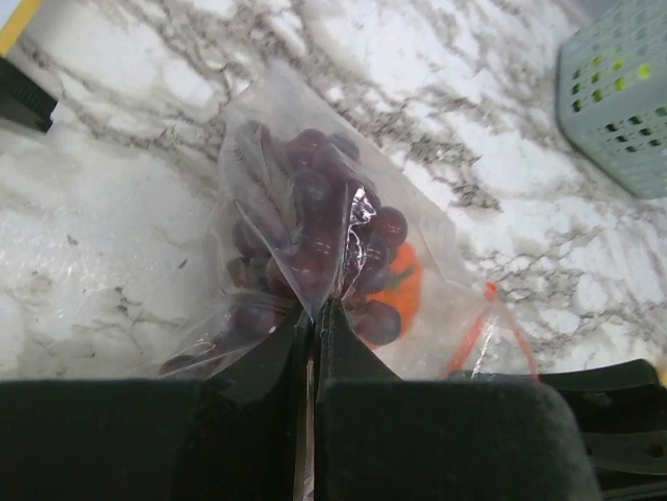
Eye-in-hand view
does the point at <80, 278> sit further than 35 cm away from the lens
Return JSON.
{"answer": false}
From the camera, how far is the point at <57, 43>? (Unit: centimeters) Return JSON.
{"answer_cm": 21.4}
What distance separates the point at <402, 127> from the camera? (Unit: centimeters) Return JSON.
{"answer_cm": 34.2}
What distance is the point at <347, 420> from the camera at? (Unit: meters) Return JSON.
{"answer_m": 0.031}
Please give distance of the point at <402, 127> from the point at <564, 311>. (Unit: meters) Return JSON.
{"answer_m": 0.265}
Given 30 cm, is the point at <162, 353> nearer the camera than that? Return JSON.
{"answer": true}
